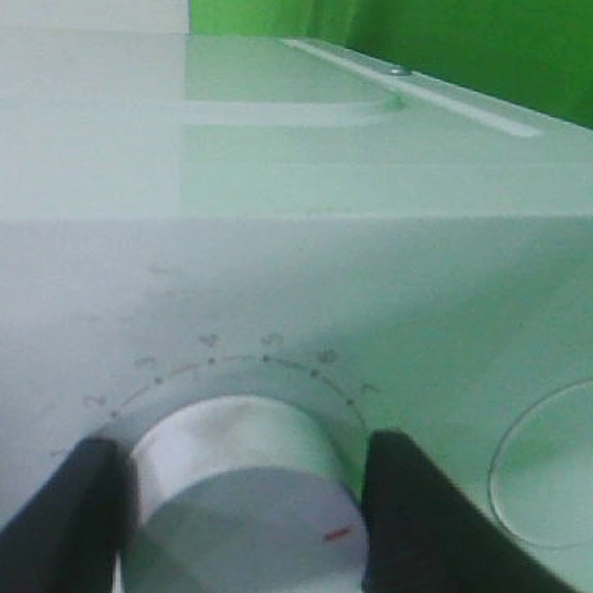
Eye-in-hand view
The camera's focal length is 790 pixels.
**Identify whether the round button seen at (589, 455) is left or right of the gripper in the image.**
right

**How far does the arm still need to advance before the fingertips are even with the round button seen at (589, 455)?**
1.0 cm

